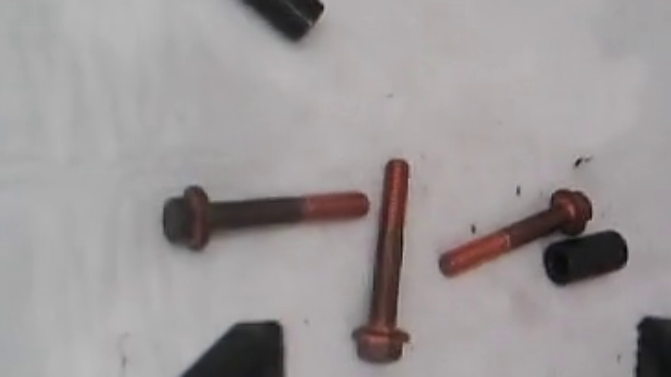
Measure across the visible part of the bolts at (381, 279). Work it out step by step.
Physical size ~ 6.2 cm
Edges: (381, 194), (381, 363)
Size in the image = 363 - 194 = 169 px
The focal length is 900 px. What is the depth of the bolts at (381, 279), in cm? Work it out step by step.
Distance = focal length * physical size / size in the image = 900 * 6.2 / 169 = 33.0 cm
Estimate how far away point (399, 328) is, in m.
0.332
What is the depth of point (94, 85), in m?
0.290
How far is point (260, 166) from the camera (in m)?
0.316
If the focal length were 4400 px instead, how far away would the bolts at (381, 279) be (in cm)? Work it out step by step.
Distance = focal length * physical size / size in the image = 4400 * 6.2 / 169 = 161.4 cm
